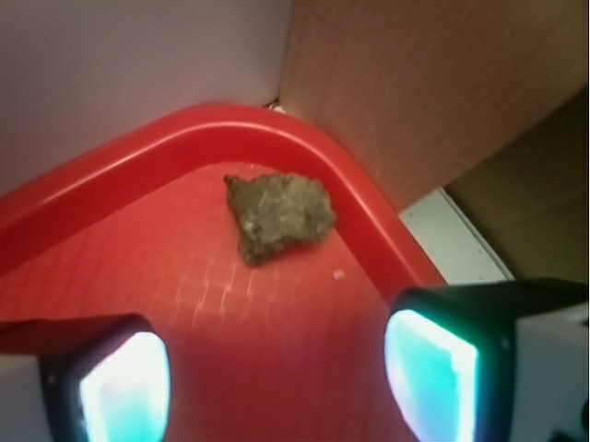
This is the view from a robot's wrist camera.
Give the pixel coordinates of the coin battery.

This image doesn't seem to have a coin battery in it.

Locate the rock with one point.

(x=279, y=215)

